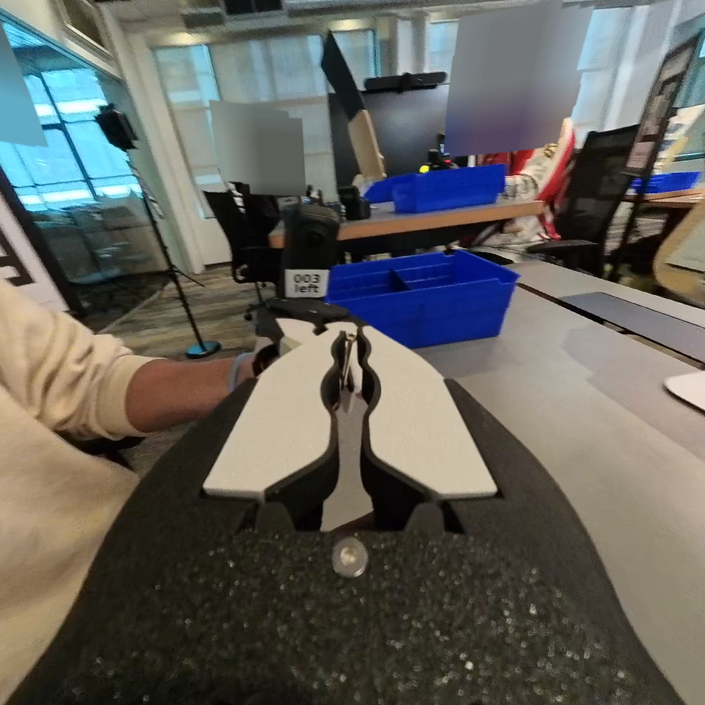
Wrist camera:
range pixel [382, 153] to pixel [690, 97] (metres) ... 4.74
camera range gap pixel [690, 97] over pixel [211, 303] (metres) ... 1.05
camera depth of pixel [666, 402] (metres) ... 0.32
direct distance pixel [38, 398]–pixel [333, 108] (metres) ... 4.16
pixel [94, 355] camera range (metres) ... 0.37
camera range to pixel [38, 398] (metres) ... 0.33
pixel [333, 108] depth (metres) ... 3.37
